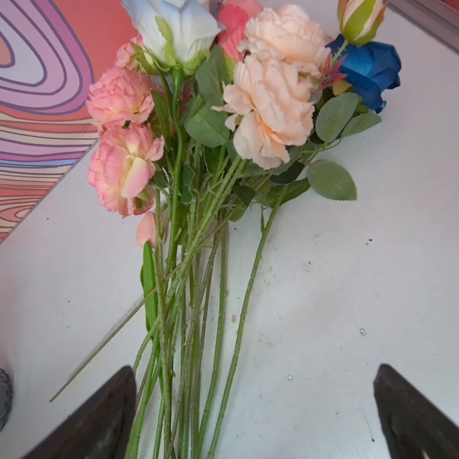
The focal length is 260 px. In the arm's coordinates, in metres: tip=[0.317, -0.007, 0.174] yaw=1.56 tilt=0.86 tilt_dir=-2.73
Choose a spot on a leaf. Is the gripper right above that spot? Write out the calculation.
Leaf: pixel (331, 181)
Where the gripper would land: (325, 341)
Error right in the picture ≈ 0.019 m
Error up in the picture ≈ 0.142 m
Picture right, in the arm's axes = (cos(yaw), sin(yaw)) = (cos(1.56), sin(1.56)) = (0.011, 1.000)
Picture up, in the arm's axes = (-sin(yaw), cos(yaw)) = (-1.000, 0.011)
Move = error right × picture right + error up × picture up = 0.019 × (0.011, 1.000) + 0.142 × (-1.000, 0.011) = (-0.142, 0.021) m
New position = tip + move = (0.317, -0.007) + (-0.142, 0.021) = (0.175, 0.014) m
Length of the move = √((-0.142)² + 0.021²) = 0.144 m
Lined up (within 0.02 m)? 0.144 ≥ 0.02, so no
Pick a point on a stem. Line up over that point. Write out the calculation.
Stem: pixel (264, 234)
Where the gripper would land: (325, 341)
Error right in the picture ≈ -0.049 m
Error up in the picture ≈ 0.094 m
Picture right, in the arm's axes = (cos(yaw), sin(yaw)) = (cos(1.56), sin(1.56)) = (0.011, 1.000)
Picture up, in the arm's axes = (-sin(yaw), cos(yaw)) = (-1.000, 0.011)
Move = error right × picture right + error up × picture up = -0.049 × (0.011, 1.000) + 0.094 × (-1.000, 0.011) = (-0.095, -0.048) m
New position = tip + move = (0.317, -0.007) + (-0.095, -0.048) = (0.222, -0.055) m
Length of the move = √((-0.095)² + (-0.048)²) = 0.106 m
Already lined up (within 0.02 m)? 0.106 ≥ 0.02, so no
